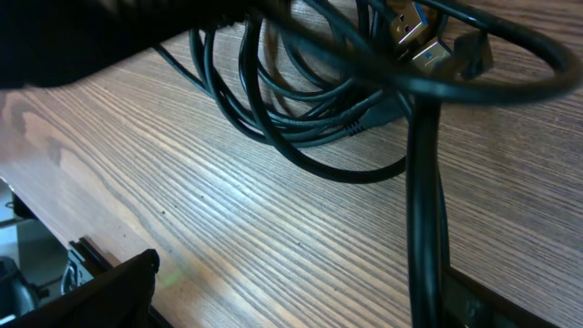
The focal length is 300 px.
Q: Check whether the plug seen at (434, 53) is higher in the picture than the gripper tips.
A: Yes.
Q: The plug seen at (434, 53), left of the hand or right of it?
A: Should be right.
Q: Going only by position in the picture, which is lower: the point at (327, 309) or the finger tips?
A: The point at (327, 309) is lower in the picture.
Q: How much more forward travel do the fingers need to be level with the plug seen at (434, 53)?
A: 6.6 cm along the approach axis.
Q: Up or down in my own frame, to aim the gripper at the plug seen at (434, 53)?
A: Move up.
